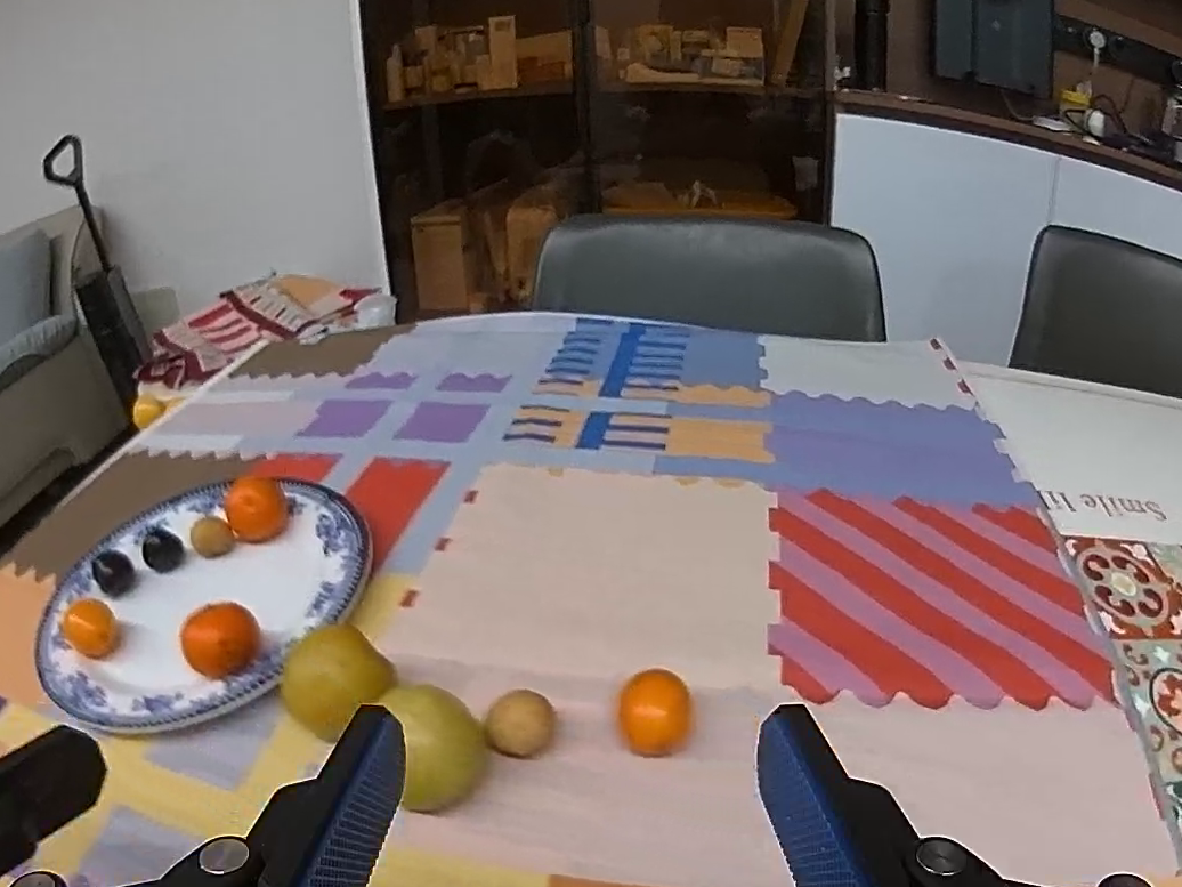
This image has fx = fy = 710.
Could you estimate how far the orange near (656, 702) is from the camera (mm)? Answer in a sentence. The orange near (656, 702) has a depth from the camera of 269 mm.
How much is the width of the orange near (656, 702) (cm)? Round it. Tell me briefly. The orange near (656, 702) is approximately 3 cm in width.
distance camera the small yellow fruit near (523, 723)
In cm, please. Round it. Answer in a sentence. In camera coordinates, the small yellow fruit near (523, 723) has a depth of 27 cm.
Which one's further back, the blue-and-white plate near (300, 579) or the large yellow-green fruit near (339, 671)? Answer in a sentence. Of the blue-and-white plate near (300, 579) and the large yellow-green fruit near (339, 671), the more remote from the camera is the blue-and-white plate.
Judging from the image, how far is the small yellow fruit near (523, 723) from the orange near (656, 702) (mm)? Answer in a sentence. The distance of the small yellow fruit near (523, 723) from the orange near (656, 702) is about 53 mm.
